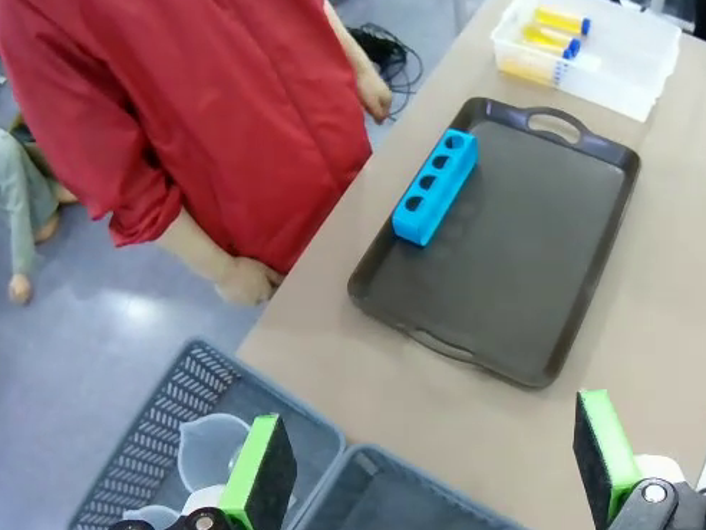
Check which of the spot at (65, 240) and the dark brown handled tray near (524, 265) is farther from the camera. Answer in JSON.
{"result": "spot at (65, 240)"}
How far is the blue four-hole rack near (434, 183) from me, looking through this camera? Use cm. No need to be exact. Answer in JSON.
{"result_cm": 69}
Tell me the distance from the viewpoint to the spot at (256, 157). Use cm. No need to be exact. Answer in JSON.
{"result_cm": 68}
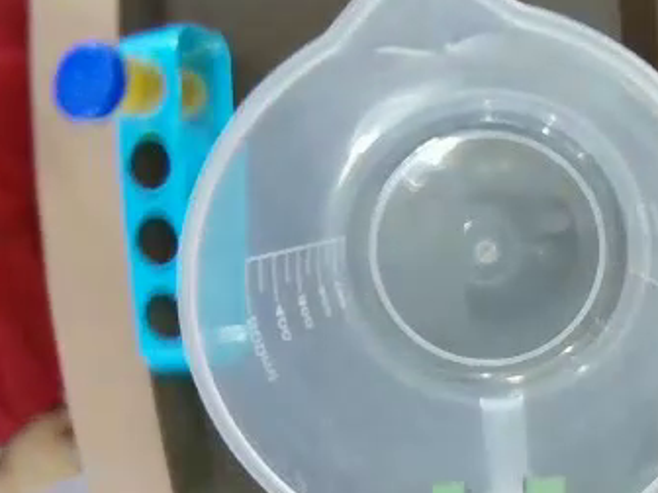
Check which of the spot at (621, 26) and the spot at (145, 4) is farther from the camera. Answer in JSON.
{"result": "spot at (145, 4)"}
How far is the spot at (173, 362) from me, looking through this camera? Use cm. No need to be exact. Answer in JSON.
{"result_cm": 37}
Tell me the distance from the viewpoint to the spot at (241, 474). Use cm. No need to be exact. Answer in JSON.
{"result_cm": 43}
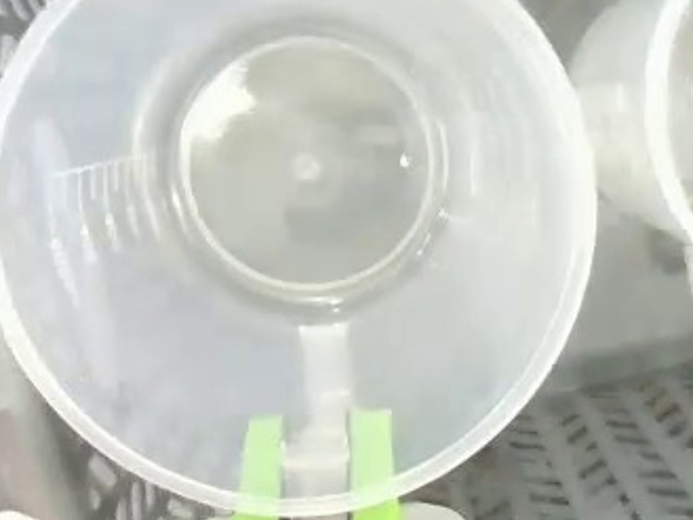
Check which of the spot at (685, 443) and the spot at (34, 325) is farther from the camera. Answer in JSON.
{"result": "spot at (685, 443)"}
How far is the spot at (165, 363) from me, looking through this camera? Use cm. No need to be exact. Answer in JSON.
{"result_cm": 15}
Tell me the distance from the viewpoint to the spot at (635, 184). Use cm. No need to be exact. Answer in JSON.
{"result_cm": 20}
